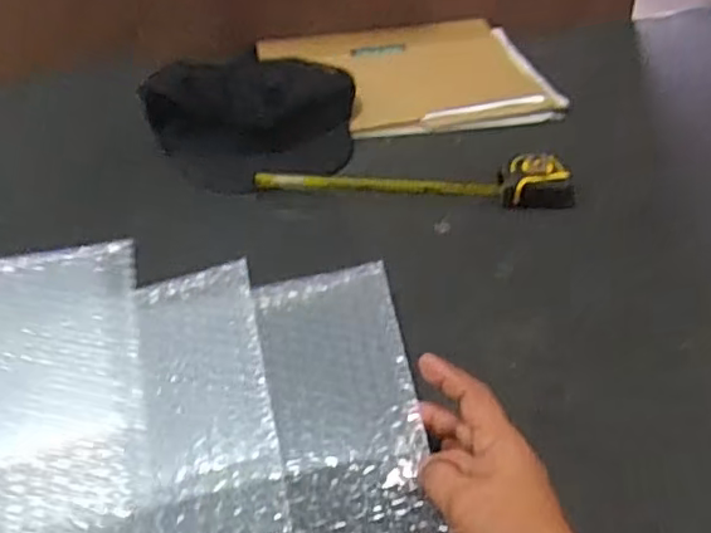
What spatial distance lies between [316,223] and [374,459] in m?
0.25

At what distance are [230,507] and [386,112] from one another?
497 mm

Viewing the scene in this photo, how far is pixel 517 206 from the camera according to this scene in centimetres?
64.7

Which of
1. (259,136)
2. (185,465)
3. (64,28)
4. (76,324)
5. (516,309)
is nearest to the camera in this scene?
(185,465)

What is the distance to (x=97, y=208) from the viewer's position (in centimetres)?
72.1

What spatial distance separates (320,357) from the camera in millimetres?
483

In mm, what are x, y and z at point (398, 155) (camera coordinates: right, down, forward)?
(43, -111, 729)

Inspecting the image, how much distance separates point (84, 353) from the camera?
472mm

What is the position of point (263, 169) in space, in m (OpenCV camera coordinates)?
(-0.087, -0.092, 0.690)

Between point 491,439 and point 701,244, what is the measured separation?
31.7 centimetres

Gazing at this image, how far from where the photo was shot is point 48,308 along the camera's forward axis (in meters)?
0.50

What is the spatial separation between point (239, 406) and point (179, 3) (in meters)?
0.60

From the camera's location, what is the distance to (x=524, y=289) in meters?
0.58

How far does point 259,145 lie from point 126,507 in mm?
382

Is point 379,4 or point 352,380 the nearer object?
point 352,380

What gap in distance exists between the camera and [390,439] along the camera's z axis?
1.417 ft

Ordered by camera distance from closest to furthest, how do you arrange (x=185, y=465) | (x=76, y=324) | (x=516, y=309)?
(x=185, y=465) → (x=76, y=324) → (x=516, y=309)

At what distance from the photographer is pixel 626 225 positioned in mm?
618

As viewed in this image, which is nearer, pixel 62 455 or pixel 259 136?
pixel 62 455

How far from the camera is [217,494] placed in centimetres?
40.5

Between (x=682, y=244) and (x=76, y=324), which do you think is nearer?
(x=76, y=324)

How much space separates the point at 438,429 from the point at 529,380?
4.05 inches

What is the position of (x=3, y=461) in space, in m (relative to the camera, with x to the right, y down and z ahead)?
(-0.203, 0.112, 0.420)
